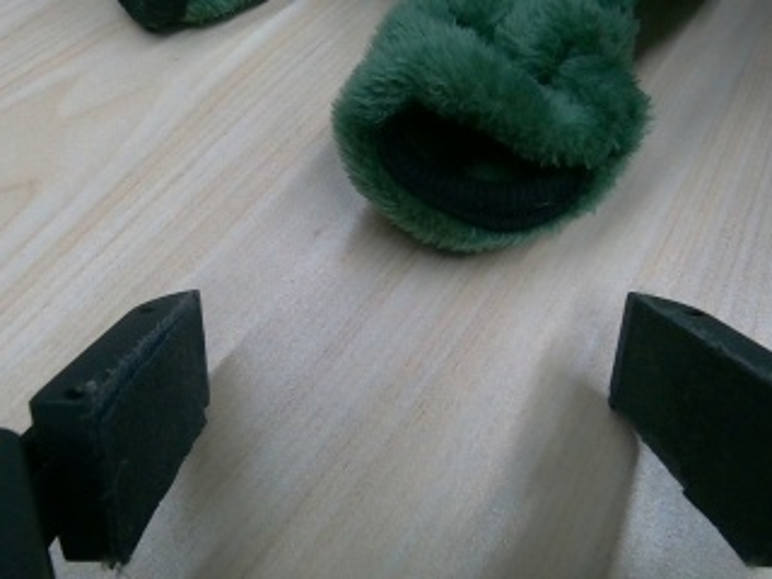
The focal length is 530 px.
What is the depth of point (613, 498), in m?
0.094
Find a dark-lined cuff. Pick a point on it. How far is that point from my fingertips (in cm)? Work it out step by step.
Where the fingertips would meet: at (409, 324), depth: about 11.4 cm
Dark-lined cuff: at (493, 133), depth: about 9.6 cm
Ahead = object depth - fingertip depth = 9.6 - 11.4 = -1.8 cm
Right of the fingertips: about 1.4 cm
Down from the fingertips: about -3.6 cm
Distance = sqrt(ahead^2 + right^2 + down^2) = sqrt((-1.8)^2 + 1.4^2 + (-3.6)^2) = 4.3 cm
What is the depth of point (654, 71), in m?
0.148
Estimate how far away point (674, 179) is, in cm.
12.9
